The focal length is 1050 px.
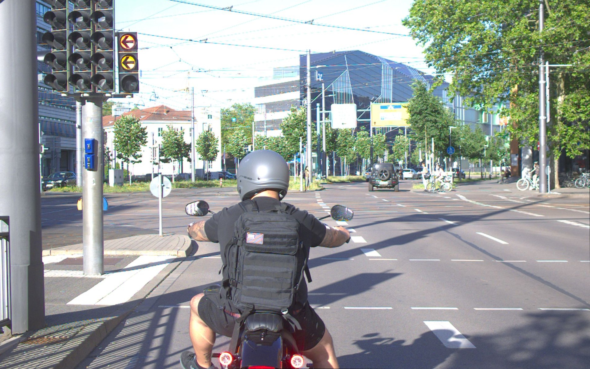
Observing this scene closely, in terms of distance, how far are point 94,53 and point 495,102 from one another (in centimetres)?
5900

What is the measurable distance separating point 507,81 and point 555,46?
5417mm

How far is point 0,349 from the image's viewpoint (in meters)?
7.91

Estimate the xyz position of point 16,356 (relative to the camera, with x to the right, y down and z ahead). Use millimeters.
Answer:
(-2111, 1327, 8024)

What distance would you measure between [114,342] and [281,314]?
14.1 feet

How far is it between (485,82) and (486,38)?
6.09 metres

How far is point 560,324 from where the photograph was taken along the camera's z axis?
408 inches

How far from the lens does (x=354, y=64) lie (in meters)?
43.3

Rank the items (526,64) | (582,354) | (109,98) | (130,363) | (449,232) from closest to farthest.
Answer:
(130,363) < (582,354) < (109,98) < (449,232) < (526,64)

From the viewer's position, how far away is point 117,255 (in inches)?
672

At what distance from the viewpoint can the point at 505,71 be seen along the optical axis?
6956cm

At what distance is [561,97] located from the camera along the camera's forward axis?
210ft

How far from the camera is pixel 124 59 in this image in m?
13.7

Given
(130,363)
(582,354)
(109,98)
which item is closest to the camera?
(130,363)

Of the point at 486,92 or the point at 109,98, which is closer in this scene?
the point at 109,98

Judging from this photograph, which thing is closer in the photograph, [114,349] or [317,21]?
[114,349]

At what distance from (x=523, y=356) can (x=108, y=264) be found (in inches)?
277

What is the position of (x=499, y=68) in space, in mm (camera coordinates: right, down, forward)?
(13454, -7253, 68717)

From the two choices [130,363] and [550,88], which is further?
[550,88]

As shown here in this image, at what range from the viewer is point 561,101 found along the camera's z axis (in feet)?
210

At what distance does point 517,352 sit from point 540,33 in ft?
176

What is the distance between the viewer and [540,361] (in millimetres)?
8390

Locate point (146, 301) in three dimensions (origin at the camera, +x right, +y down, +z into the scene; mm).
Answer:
(-1610, 1319, 11563)
